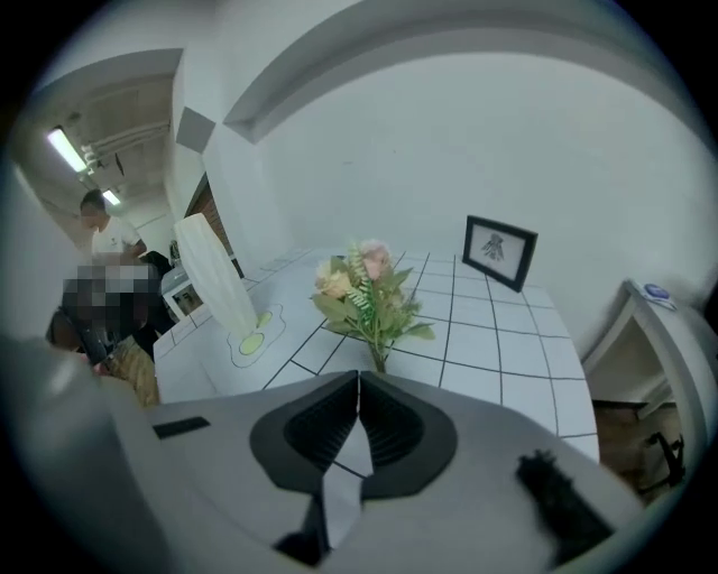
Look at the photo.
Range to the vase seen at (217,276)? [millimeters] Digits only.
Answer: 202
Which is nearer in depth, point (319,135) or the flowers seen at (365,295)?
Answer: flowers seen at (365,295)
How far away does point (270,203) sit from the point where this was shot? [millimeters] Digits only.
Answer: 830
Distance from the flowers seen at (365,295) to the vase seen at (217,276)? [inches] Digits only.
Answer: 8.4
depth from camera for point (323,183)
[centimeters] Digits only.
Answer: 60.4
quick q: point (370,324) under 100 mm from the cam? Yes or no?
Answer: no
